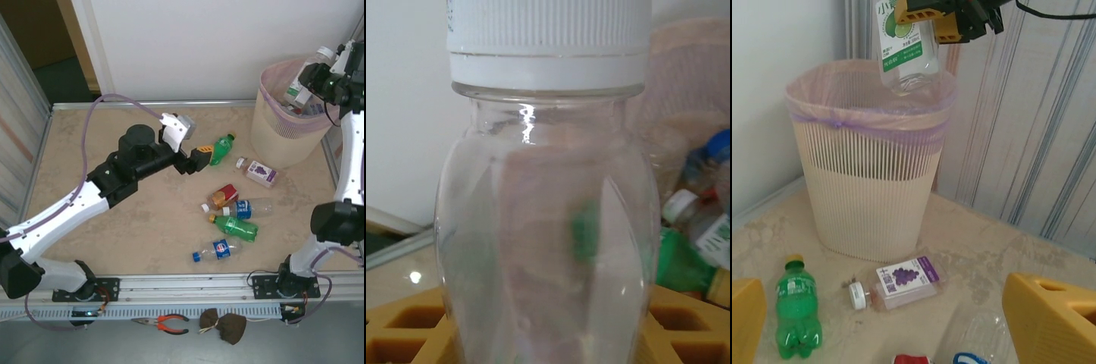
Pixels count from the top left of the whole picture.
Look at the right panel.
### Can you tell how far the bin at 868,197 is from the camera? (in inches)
17.6 in.

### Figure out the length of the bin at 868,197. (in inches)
14.6 in.

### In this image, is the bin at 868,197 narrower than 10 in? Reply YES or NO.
YES.

